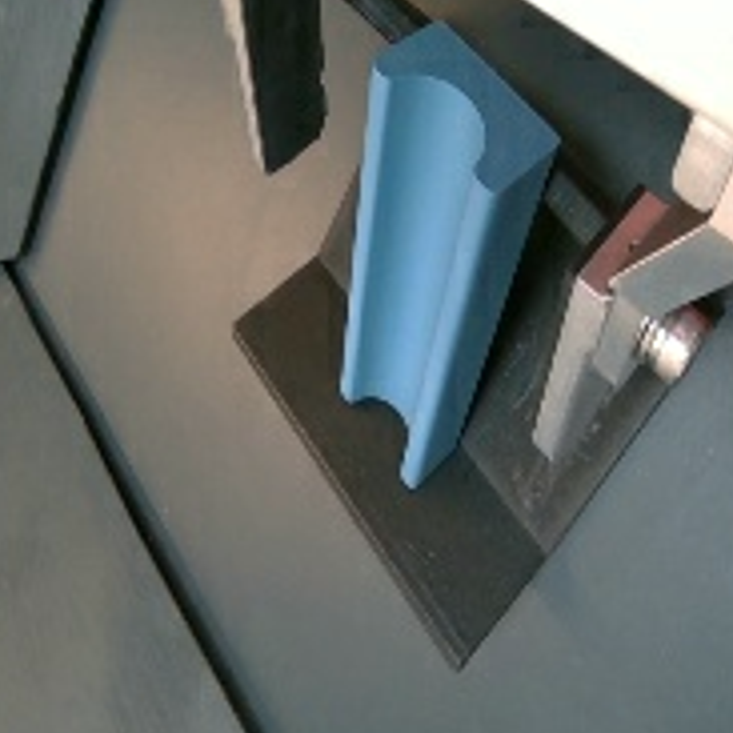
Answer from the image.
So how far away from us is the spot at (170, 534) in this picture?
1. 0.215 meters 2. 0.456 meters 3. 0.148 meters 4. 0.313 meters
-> 4.
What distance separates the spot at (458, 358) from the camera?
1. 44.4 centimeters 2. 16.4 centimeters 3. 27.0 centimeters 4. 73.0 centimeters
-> 2.
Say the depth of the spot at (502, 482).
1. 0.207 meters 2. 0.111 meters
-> 1.
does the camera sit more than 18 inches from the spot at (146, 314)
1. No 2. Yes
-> 1.
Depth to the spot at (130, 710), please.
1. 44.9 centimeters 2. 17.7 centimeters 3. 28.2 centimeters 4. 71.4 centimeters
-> 3.
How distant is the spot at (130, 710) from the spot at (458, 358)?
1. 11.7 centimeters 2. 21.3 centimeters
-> 2.
